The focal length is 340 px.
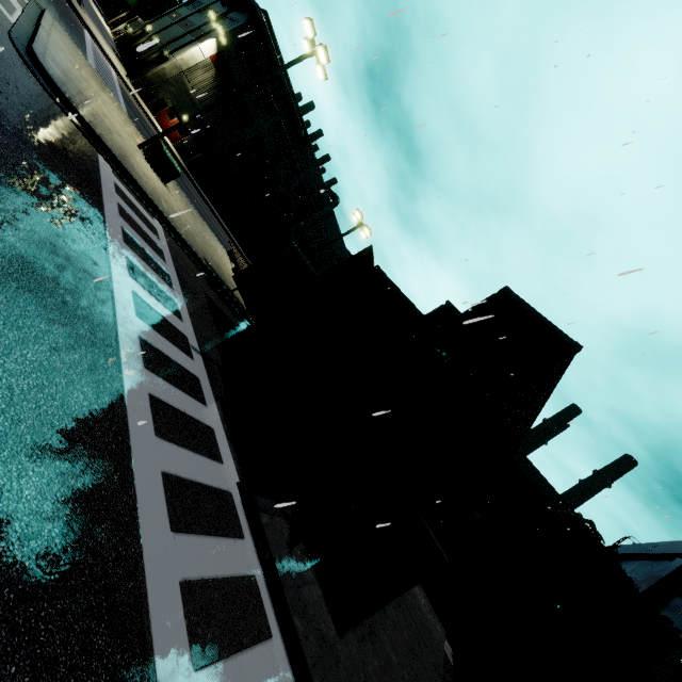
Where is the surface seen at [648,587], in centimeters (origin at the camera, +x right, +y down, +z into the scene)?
(1049, 842, 1163)

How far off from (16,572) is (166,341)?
208 inches

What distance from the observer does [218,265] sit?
18953 mm

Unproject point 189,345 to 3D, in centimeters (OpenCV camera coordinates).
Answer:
(-376, 12, 844)

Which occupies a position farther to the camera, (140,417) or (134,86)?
(134,86)

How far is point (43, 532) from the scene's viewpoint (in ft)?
9.34

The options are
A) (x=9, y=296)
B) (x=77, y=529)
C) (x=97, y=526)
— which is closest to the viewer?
(x=77, y=529)

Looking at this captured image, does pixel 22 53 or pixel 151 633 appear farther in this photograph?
pixel 22 53

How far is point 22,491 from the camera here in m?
2.88

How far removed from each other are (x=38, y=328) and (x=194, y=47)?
41999mm

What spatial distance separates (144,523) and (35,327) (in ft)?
8.68

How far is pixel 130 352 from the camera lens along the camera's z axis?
225 inches

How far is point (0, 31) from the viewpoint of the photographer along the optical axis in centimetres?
859

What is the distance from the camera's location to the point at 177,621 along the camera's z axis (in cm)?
358

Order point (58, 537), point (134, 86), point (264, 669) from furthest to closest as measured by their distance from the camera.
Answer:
1. point (134, 86)
2. point (264, 669)
3. point (58, 537)

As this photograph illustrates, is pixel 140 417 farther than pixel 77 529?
Yes

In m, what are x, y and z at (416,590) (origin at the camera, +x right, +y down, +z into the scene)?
(4.13, 13.75, 18.77)

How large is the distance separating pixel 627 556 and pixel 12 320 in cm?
2430

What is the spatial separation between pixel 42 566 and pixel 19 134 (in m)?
7.72

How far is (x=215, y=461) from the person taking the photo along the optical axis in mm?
6332

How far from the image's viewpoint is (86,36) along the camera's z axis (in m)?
23.9

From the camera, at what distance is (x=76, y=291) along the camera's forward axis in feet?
17.2

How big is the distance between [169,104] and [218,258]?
25.9 meters
